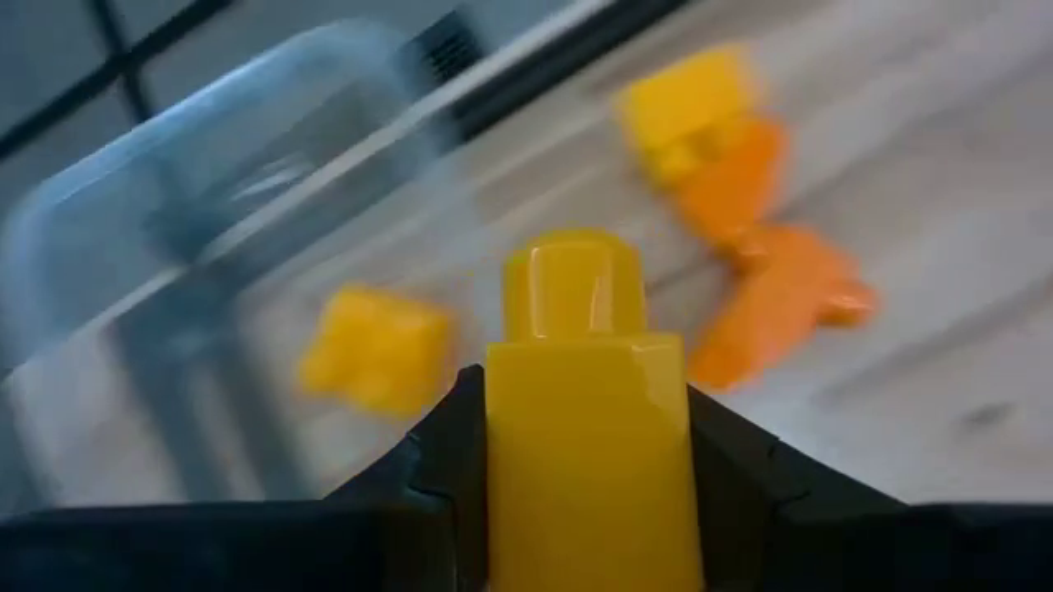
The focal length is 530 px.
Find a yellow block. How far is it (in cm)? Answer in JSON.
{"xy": [584, 395], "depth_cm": 8.0}
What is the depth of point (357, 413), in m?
0.341
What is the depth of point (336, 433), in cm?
34.4
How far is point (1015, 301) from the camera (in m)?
0.271
